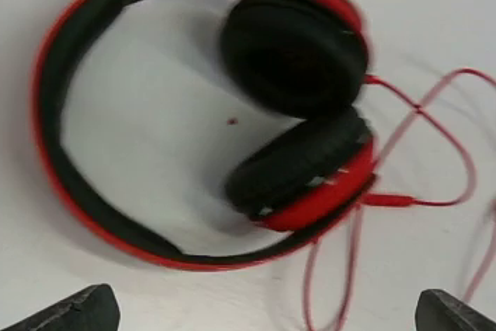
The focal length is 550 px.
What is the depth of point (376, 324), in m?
0.389
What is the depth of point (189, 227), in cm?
32.9
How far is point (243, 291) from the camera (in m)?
0.342
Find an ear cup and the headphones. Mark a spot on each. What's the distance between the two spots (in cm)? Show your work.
Ear cup: at (314, 166), depth ≈ 27.4 cm
Headphones: at (292, 39), depth ≈ 28.0 cm
Offset in the image plane ≈ 6.6 cm
Depth offset = 28.0 - 27.4 = 0.6 cm
Distance = √(offset in the image plane² + depth offset²) = √(6.6² + 0.6²) = 6.6 cm
